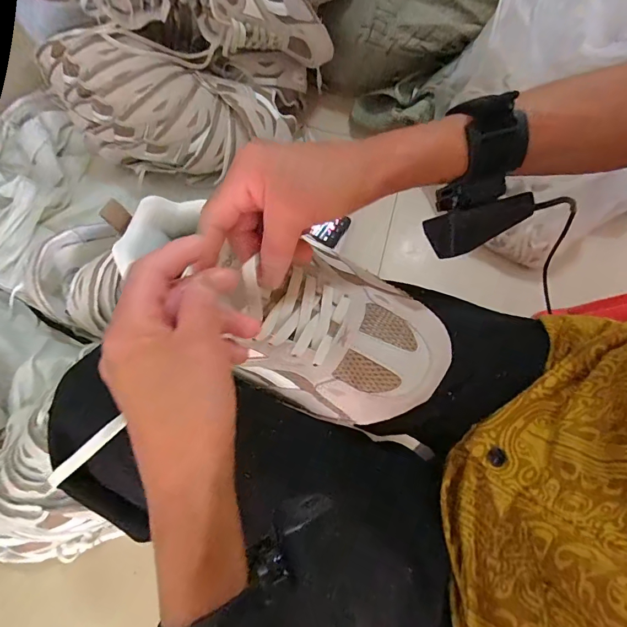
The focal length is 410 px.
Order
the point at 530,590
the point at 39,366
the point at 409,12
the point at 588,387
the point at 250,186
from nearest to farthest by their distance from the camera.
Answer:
1. the point at 250,186
2. the point at 530,590
3. the point at 588,387
4. the point at 39,366
5. the point at 409,12

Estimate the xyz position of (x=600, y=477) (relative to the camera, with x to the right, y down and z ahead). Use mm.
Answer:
(170, 98, 245)

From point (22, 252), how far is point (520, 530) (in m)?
0.768

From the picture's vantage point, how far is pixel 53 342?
0.637 m

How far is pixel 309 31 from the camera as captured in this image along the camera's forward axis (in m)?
0.625

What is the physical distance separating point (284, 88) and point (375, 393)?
63.2cm

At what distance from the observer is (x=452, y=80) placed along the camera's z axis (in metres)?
0.699

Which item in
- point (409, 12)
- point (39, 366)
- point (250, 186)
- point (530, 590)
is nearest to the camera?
point (250, 186)

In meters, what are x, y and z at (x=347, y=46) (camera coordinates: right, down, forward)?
(0.059, -0.462, 0.714)

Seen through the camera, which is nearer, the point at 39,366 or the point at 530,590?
the point at 530,590

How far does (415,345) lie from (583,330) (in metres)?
0.146

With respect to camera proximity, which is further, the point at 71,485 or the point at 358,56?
the point at 358,56

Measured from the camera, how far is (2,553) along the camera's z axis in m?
0.557

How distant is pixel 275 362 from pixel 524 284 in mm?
600

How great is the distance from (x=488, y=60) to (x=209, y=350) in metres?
0.724

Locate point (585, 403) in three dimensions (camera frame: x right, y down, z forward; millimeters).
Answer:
(188, 62, 285)

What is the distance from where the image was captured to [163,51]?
655 millimetres

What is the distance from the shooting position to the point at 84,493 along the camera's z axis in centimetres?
27.8

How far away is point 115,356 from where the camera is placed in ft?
0.588

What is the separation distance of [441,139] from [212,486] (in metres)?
0.216

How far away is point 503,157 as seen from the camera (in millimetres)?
251

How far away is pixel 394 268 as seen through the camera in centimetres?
77.6

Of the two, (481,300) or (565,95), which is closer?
(565,95)
